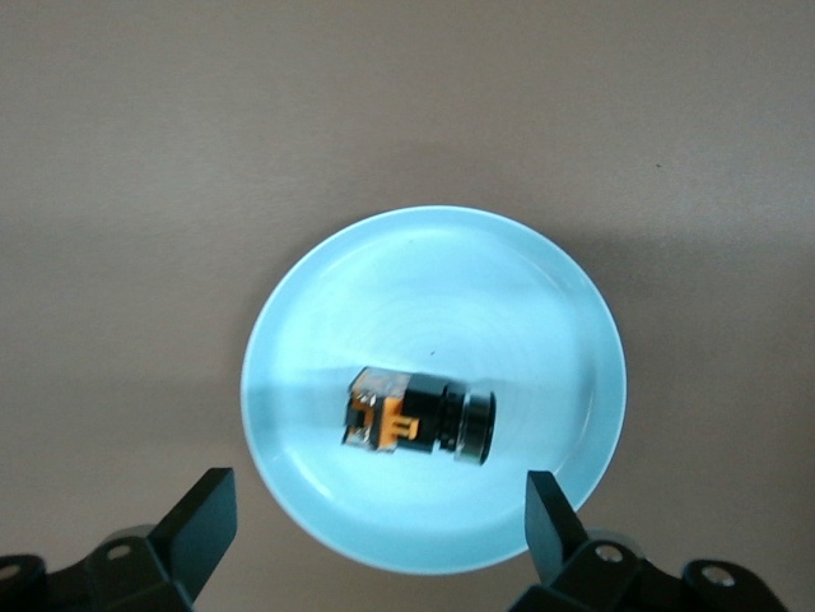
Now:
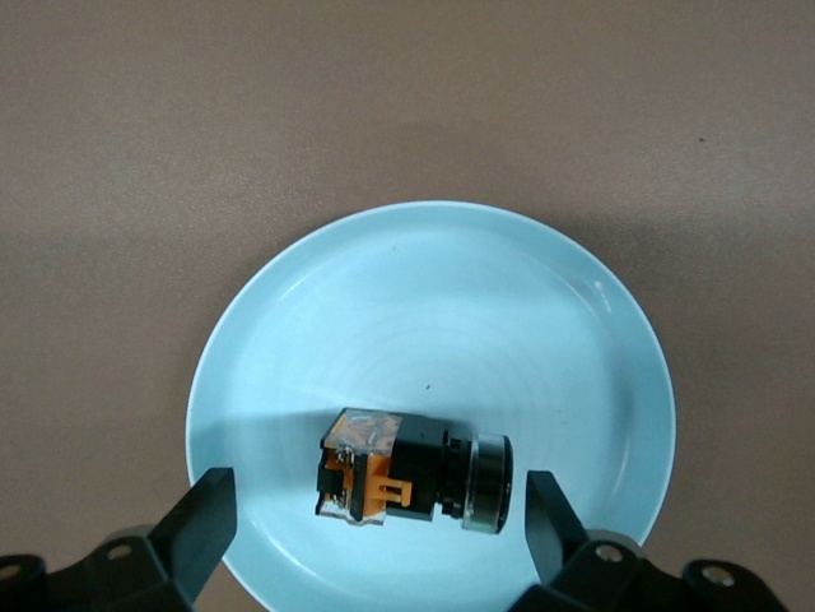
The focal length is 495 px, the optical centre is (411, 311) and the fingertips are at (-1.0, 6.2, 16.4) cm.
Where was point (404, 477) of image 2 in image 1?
[412, 416]
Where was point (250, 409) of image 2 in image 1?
[291, 365]
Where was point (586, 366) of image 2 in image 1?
[559, 343]
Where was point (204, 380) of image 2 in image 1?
[258, 339]
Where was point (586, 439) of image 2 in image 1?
[557, 400]
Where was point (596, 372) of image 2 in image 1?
[567, 348]
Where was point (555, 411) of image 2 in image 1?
[533, 377]
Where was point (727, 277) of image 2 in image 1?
[676, 276]
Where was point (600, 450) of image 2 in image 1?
[568, 410]
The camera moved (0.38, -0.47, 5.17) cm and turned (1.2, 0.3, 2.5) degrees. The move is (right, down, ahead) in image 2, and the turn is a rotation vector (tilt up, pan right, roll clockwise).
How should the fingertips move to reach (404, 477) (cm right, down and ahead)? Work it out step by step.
In image 1: (412, 416)
Lens distortion: small
Without the rotation = (412, 416) rotated by (-1.2, -0.3, -2.5) degrees = (414, 427)
Shift in y = 427 - 477 = -50 px
Pixels from centre = 427 - 311 = 116 px
Depth = (focal length × move down - pixels from centre × move ahead) / shift = (495 × (-0.47) - 116 × 5.17) / (-50) = (-232.65 - 599.72) / (-50) = -832.37 / (-50) = 16.6 cm
Right of the camera = (x - centre x) × depth / focal length = (404 - 411) × 16.6 / 495 = -0.2 cm
Down from the camera = (y - centre y) × depth / focal length = (477 - 311) × 16.6 / 495 = 5.6 cm
Offset = (right, down, depth) - fingertips = (-0.2, 5.6, 16.6) - (-1.0, 6.2, 16.4) = (0.8, -0.6, 0.2) cm
Between the fingers? yes
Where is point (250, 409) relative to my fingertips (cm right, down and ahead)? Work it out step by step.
In image 1: (291, 365)
Lens distortion: small
Without the rotation = (291, 365) rotated by (-1.2, -0.3, -2.5) degrees = (291, 381)
Shift in x = 291 - 250 = 41 px
Pixels from centre = 291 - 411 = -120 px
Depth = (focal length × move right - pixels from centre × move ahead) / shift = (495 × 0.38 - (-120) × 5.17) / 41 = (188.1 - (-620.4)) / 41 = 808.5 / 41 = 19.7 cm
Right of the camera = (x - centre x) × depth / focal length = (250 - 411) × 19.7 / 495 = -6.4 cm
Down from the camera = (y - centre y) × depth / focal length = (409 - 311) × 19.7 / 495 = 3.9 cm
Offset = (right, down, depth) - fingertips = (-6.4, 3.9, 19.7) - (-1.0, 6.2, 16.4) = (-5.4, -2.3, 3.3) cm
Between the fingers? no
